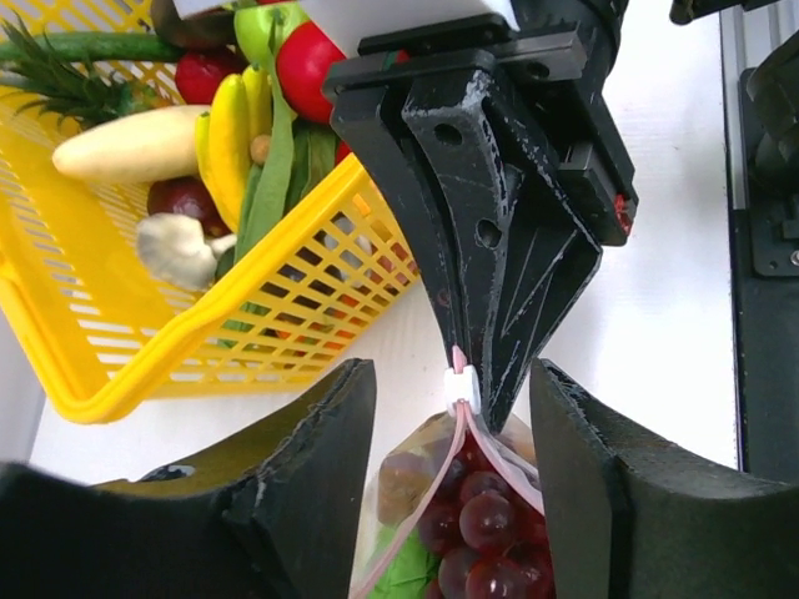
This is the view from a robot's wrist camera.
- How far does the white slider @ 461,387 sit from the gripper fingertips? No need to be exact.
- 4 centimetres
